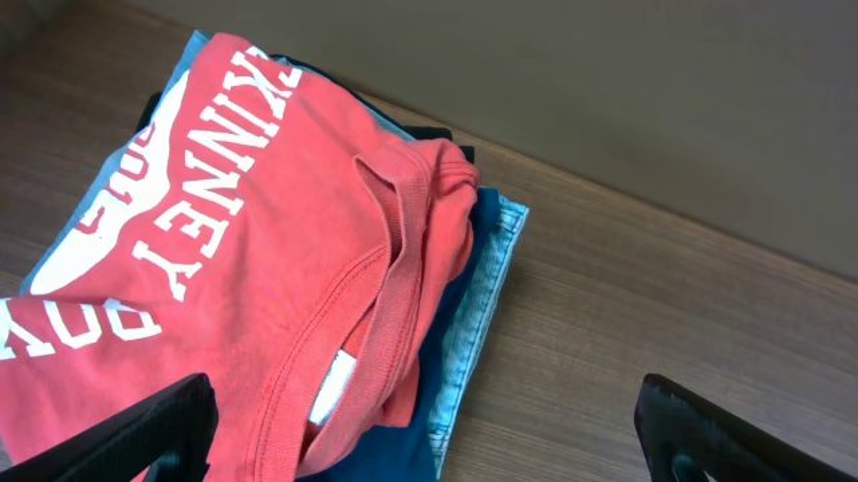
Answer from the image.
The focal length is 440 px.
**Question:** Do we move right or left to line up with the red cloth at <317, 238>? Tell me briefly.
**Answer:** Easy: left.

**Question:** How far does the hand need to go straight ahead to be even with the red cloth at <317, 238> (cm)? Tell me briefly.
**Answer:** The red cloth at <317, 238> is 12.3 centimetres ahead.

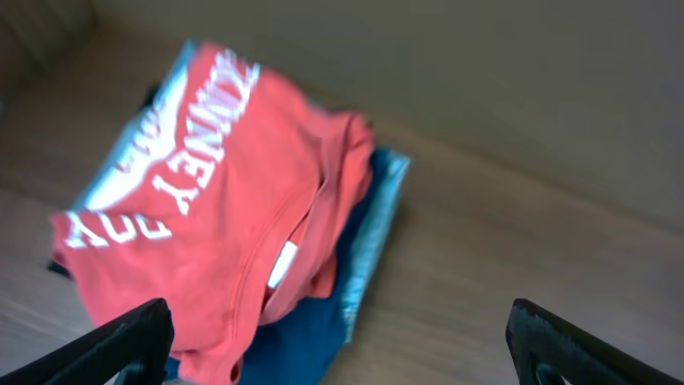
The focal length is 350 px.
**Question:** Do we move right or left to line up with the red cloth at <254, 172>? Tell me briefly.
**Answer:** Easy: left.

**Question:** How far does the hand need to go straight ahead to be even with the red cloth at <254, 172> (cm)? Tell me briefly.
**Answer:** The red cloth at <254, 172> is 18.1 centimetres ahead.

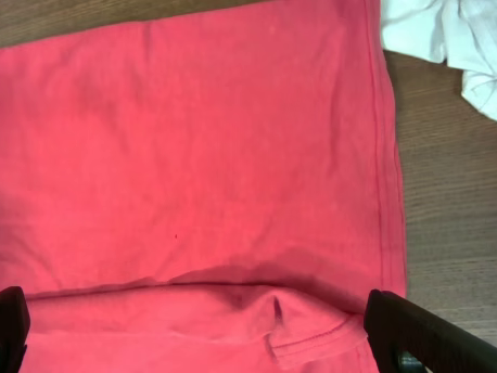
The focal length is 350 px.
**Question:** Do we move right or left to line up with the red cloth at <138, 167>? Tell me briefly.
**Answer:** Easy: left.

**Question:** How far does the hand need to go straight ahead to be even with the red cloth at <138, 167> (cm)? Tell me briefly.
**Answer:** The red cloth at <138, 167> is 18.4 centimetres ahead.

